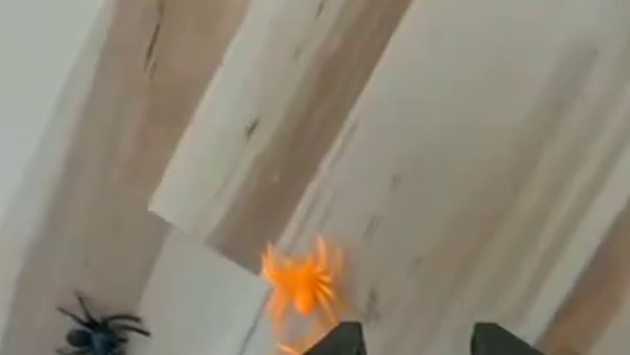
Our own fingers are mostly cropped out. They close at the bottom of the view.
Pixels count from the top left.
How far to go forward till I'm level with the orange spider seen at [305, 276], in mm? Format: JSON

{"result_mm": 80}

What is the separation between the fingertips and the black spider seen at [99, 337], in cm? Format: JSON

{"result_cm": 13.8}

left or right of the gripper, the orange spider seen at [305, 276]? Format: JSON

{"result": "left"}

